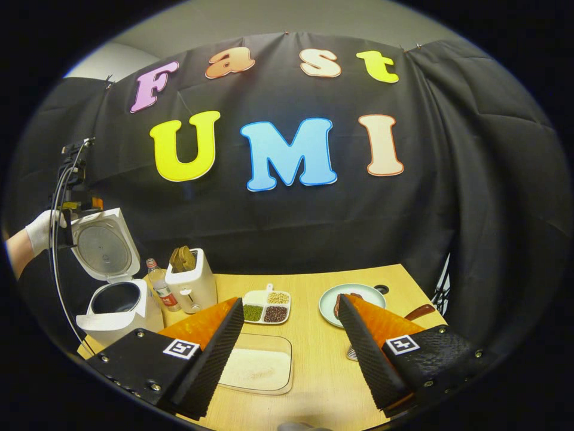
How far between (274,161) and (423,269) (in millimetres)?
852

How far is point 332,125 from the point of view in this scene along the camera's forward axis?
677 mm

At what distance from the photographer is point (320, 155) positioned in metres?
0.706

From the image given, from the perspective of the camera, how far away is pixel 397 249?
0.792 meters

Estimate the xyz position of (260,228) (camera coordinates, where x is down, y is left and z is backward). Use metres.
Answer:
(0.058, 0.106, -0.766)

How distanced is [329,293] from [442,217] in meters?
0.630

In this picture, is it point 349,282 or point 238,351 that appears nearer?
point 238,351

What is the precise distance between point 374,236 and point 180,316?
828 mm

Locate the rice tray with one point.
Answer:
(257, 368)

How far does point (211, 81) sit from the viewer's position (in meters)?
0.601

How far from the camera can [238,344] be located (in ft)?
1.176

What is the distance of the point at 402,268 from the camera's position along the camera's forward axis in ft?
2.124

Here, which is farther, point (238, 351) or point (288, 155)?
point (288, 155)

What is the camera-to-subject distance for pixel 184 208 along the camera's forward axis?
727 mm

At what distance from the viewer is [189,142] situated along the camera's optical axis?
66.2 cm

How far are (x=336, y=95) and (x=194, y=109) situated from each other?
59.8 cm

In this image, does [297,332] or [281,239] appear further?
[281,239]

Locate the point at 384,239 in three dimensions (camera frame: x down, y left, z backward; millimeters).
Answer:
(121, -436, -780)
